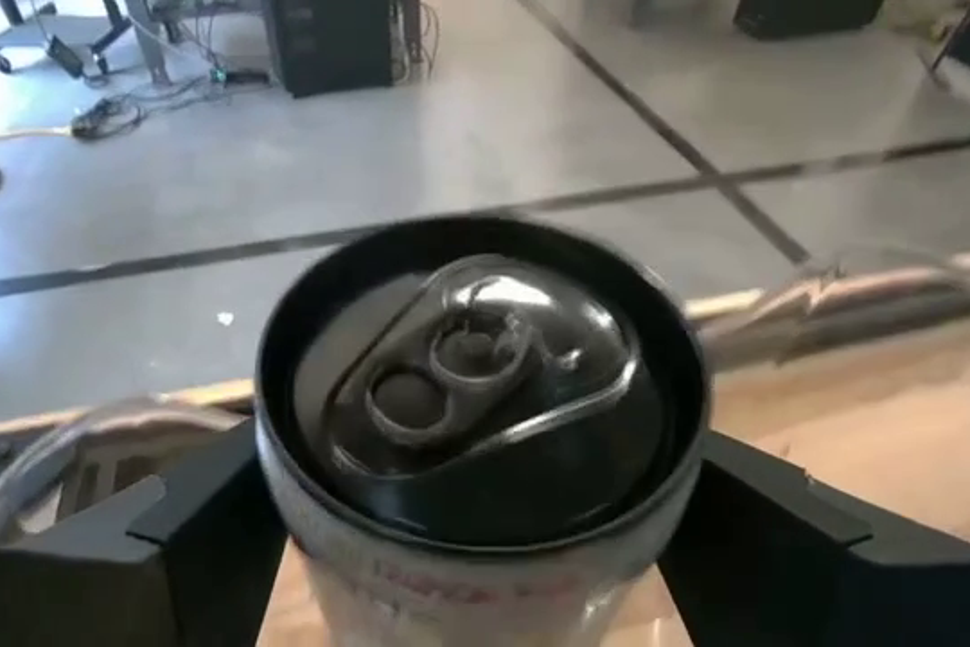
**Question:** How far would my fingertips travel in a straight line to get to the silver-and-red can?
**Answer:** about 1.3 inches

